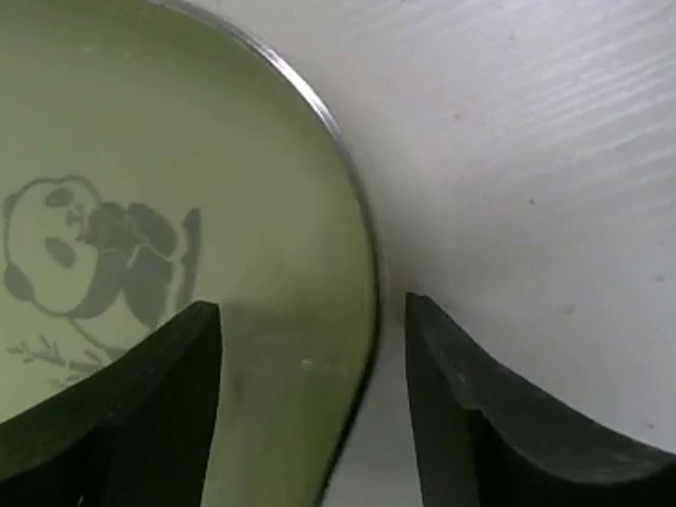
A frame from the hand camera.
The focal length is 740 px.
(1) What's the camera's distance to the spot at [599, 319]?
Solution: 14 centimeters
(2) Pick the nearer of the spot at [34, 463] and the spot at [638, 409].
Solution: The spot at [34, 463]
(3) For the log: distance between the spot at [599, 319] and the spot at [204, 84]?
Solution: 9 centimeters
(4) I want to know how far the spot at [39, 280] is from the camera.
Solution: 16 centimeters
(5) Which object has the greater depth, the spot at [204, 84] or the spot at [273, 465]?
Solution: The spot at [273, 465]
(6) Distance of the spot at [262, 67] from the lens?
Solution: 14 centimeters
